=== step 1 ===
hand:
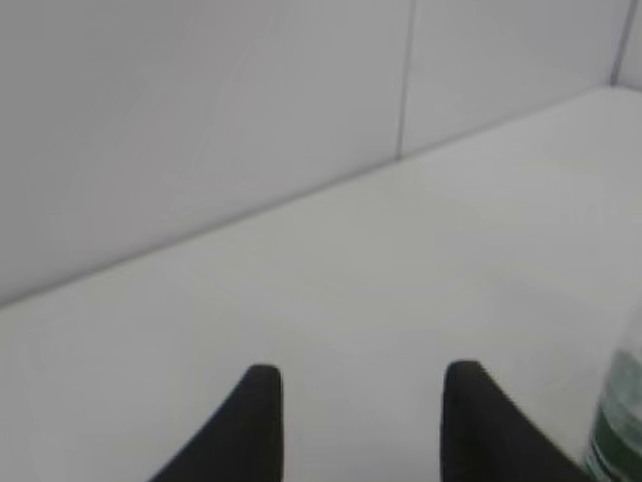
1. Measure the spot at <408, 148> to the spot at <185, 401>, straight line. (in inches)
15.4 inches
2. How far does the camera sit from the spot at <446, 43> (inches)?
26.2 inches
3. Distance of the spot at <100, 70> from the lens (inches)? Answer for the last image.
17.1 inches
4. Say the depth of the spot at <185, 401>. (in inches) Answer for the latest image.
15.2 inches
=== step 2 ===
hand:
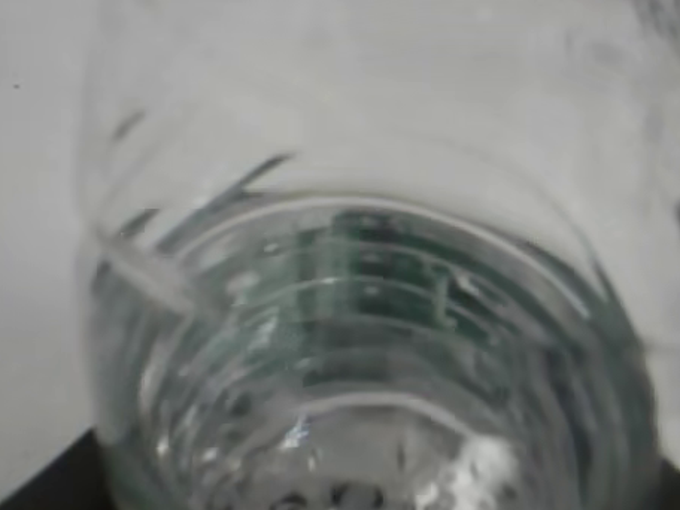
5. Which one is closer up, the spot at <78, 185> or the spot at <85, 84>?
the spot at <78, 185>
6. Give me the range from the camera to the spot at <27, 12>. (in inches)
11.2 inches
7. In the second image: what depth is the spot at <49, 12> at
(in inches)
11.3 inches
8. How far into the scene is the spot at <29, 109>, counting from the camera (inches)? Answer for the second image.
9.3 inches
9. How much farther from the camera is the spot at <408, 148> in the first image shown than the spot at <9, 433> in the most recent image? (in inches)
21.2 inches
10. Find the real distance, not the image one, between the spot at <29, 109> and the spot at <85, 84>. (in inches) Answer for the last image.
0.9 inches
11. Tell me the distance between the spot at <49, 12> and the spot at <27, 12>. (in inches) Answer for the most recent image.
0.3 inches
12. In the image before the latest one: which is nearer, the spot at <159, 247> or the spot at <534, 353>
the spot at <534, 353>
